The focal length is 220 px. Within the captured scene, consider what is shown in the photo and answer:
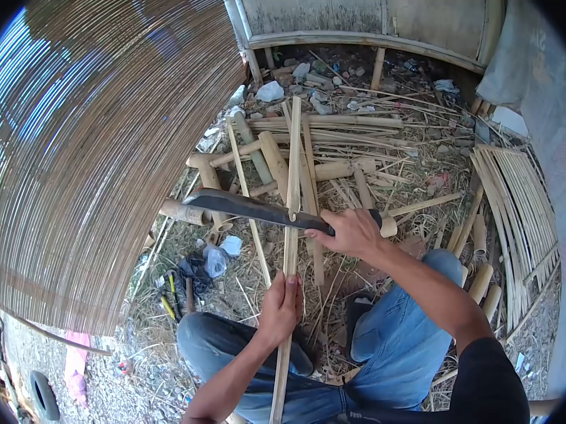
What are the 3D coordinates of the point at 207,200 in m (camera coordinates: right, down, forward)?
(-0.132, -0.022, 0.366)

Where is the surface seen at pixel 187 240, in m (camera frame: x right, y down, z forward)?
(-0.510, 0.152, 1.081)

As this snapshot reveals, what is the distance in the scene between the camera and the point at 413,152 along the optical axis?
103.2 centimetres

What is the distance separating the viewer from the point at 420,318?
335 mm

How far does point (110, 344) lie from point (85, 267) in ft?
1.88

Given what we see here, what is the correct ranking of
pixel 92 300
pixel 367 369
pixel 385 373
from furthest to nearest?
pixel 92 300, pixel 367 369, pixel 385 373

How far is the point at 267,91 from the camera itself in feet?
4.62

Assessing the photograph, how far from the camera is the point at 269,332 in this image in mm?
323

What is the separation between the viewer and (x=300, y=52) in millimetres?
1874

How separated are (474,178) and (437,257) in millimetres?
902

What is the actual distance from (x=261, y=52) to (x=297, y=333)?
2053 mm

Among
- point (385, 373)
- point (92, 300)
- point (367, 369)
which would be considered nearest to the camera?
point (385, 373)

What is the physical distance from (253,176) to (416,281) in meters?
0.97

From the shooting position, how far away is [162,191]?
1025mm

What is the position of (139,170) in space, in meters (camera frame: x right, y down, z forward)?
(-0.670, -0.202, 0.843)

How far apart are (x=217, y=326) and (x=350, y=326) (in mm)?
558

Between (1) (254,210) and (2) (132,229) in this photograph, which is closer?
(1) (254,210)

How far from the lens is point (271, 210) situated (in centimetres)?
39.1

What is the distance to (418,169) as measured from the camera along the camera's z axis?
38.36 inches

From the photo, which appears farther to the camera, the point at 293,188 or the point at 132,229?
the point at 132,229

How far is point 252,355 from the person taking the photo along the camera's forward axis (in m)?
0.31

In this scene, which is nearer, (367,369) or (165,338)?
(367,369)

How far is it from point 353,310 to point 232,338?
54.3cm
